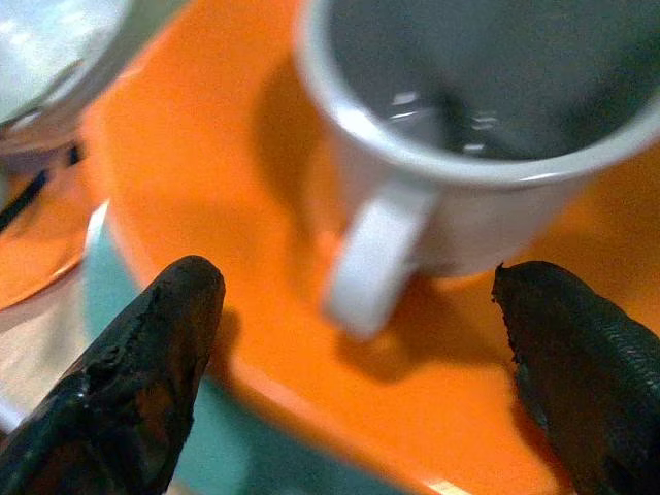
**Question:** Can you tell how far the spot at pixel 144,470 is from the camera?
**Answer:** 6.4 cm

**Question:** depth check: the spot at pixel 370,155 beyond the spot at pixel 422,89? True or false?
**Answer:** False

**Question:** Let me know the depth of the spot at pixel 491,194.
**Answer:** 9.1 cm

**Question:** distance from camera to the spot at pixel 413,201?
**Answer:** 8.9 cm

